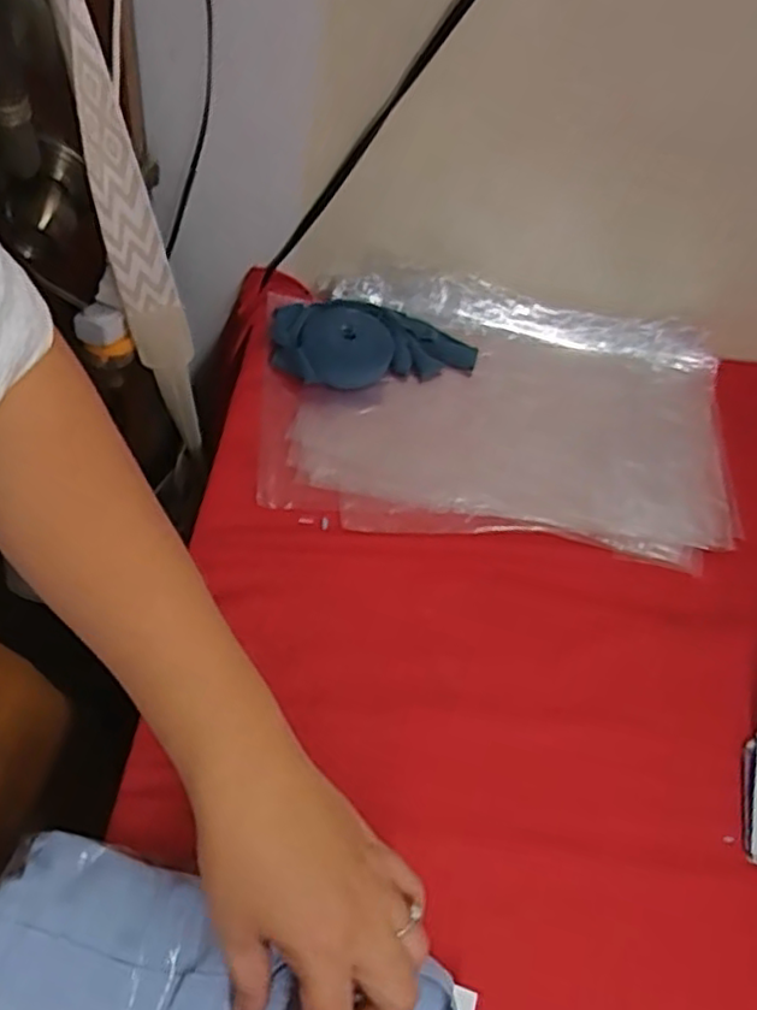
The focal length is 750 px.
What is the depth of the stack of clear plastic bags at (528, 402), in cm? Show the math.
Edge pixels: (265, 389), (721, 439)
Physical size: about 38.7 cm
Size in the image = sqrt((721 - 265)^2 + (439 - 389)^2) = 459 px
Depth = focal length * physical size / size in the image = 750 * 38.7 / 459 = 63.2 cm
